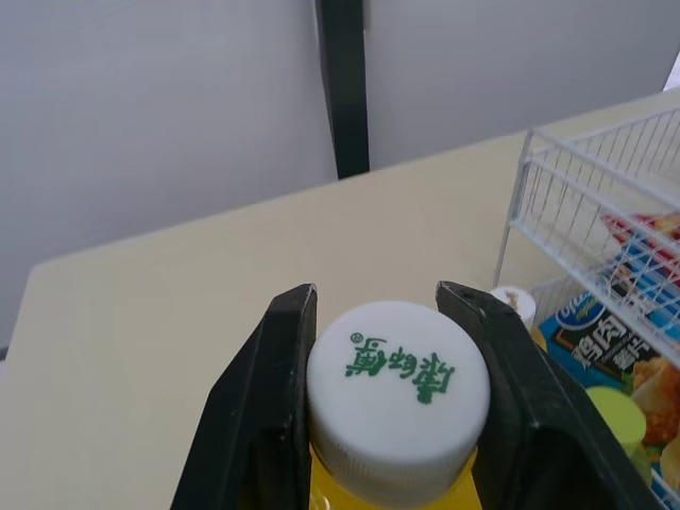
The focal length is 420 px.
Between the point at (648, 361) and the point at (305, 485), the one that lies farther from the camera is the point at (648, 361).
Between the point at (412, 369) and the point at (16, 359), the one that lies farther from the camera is the point at (16, 359).
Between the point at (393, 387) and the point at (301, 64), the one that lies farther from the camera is the point at (301, 64).
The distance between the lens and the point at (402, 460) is 2.4in.
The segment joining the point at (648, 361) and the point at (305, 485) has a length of 12.5in.
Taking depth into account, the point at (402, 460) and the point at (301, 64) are 28.1in apart.
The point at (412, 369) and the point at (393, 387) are 0.2in apart.
